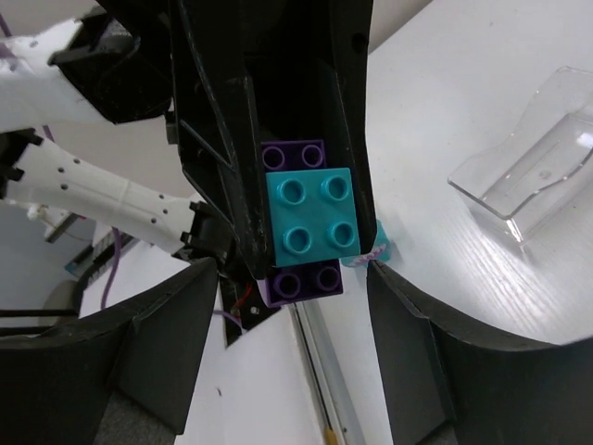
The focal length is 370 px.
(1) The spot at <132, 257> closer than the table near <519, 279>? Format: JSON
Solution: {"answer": false}
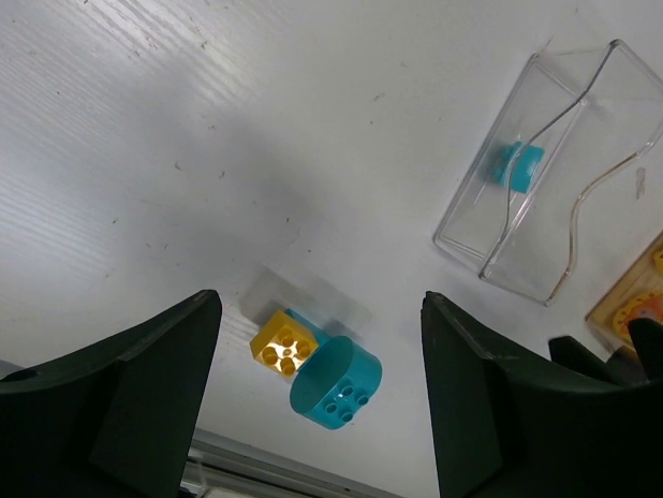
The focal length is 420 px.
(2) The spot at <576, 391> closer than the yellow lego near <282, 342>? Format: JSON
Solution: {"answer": true}
